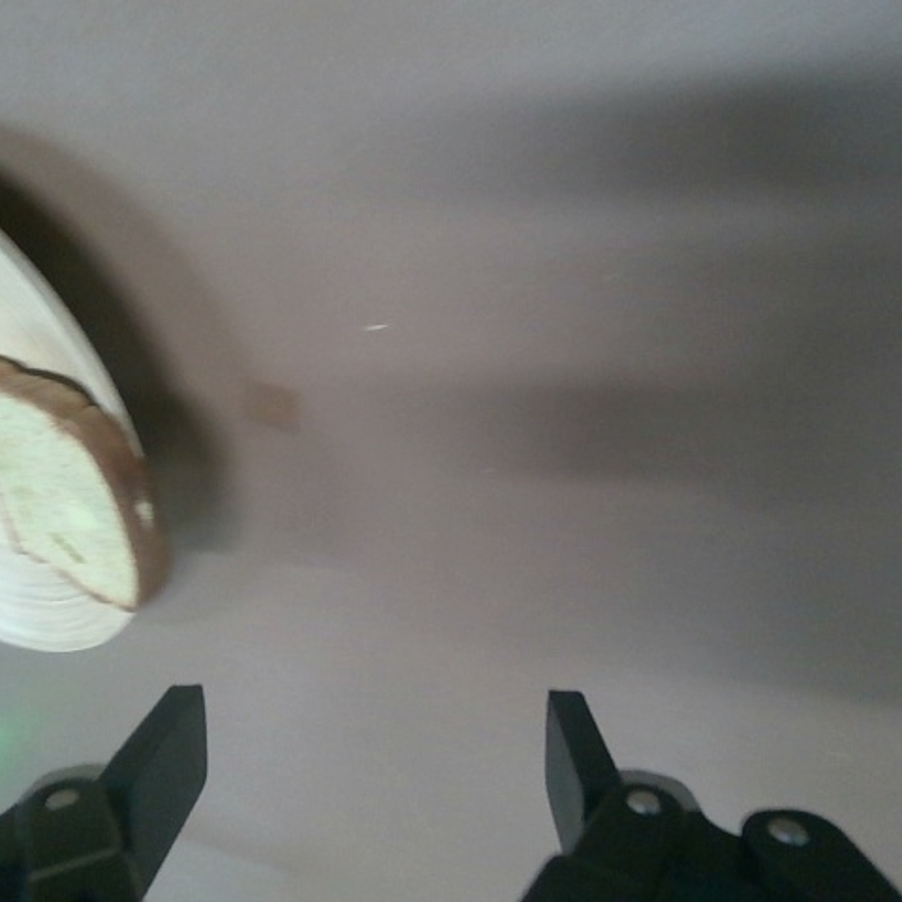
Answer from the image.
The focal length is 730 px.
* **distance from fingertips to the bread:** 9.0in
